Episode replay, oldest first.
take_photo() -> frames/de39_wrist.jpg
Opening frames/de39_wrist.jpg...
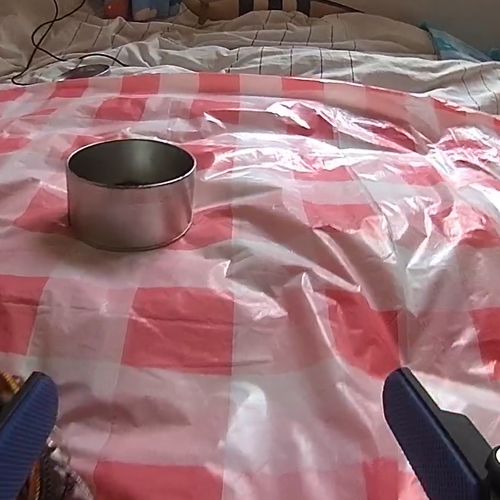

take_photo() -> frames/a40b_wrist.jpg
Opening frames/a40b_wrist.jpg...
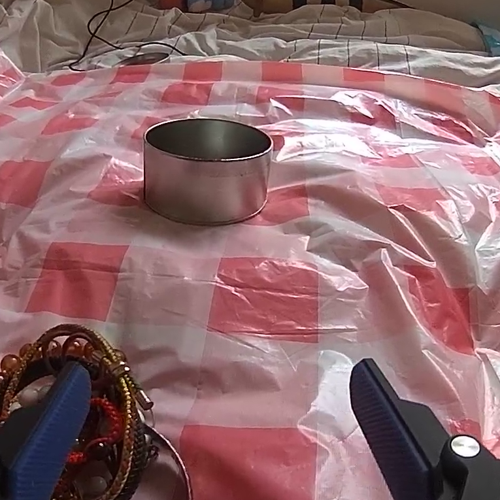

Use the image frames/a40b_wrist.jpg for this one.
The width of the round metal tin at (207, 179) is 92 mm.
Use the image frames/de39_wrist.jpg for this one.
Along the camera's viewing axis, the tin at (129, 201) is 260 mm out.
